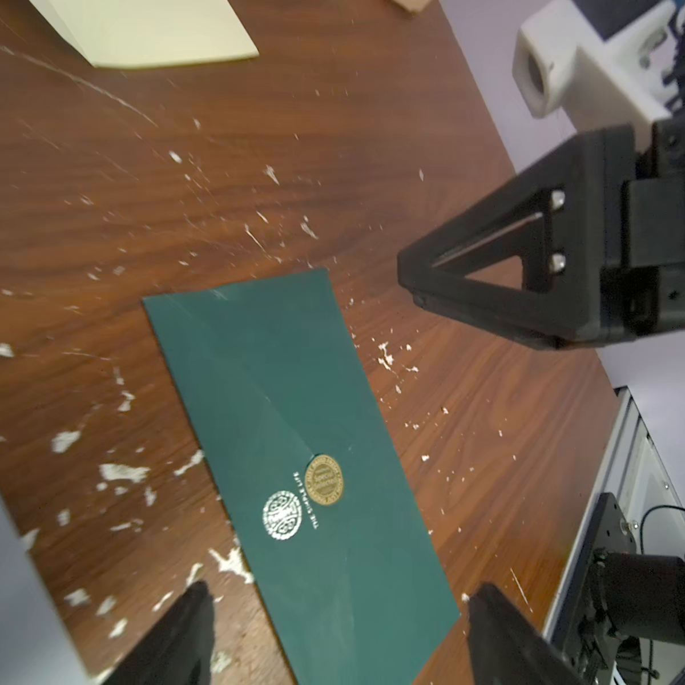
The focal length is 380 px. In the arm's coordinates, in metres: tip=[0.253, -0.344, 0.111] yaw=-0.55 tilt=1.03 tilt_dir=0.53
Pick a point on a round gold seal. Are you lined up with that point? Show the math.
Round gold seal: at (324, 483)
Where the gripper would land, going straight down: (208, 571)
Offset right in the picture: about 0.058 m
Offset up in the picture: about 0.037 m
Picture right, in the arm's axes = (cos(yaw), sin(yaw)) = (cos(-0.55), sin(-0.55)) = (0.853, -0.523)
Picture up, in the arm's axes = (-sin(yaw), cos(yaw)) = (0.523, 0.853)
Move = offset right * picture right + offset up * picture up = 0.058 * (0.853, -0.523) + 0.037 * (0.523, 0.853) = (0.069, 0.001) m
New position = tip + move = (0.253, -0.344) + (0.069, 0.001) = (0.322, -0.343) m
Distance to move = sqrt(0.069^2 + 0.001^2) = 0.069 m
Lined up (within 0.02 m)? 0.069 >= 0.02, so no
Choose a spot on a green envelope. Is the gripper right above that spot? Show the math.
Green envelope: at (267, 372)
Where the gripper would land, going straight down: (208, 571)
Offset right in the picture: about 0.019 m
Offset up in the picture: about 0.086 m
Picture right, in the arm's axes = (cos(yaw), sin(yaw)) = (cos(-0.55), sin(-0.55)) = (0.853, -0.523)
Picture up, in the arm's axes = (-sin(yaw), cos(yaw)) = (0.523, 0.853)
Move = offset right * picture right + offset up * picture up = 0.019 * (0.853, -0.523) + 0.086 * (0.523, 0.853) = (0.061, 0.063) m
New position = tip + move = (0.253, -0.344) + (0.061, 0.063) = (0.314, -0.281) m
Distance to move = sqrt(0.061^2 + 0.063^2) = 0.088 m
Lined up (within 0.02 m)? 0.088 >= 0.02, so no
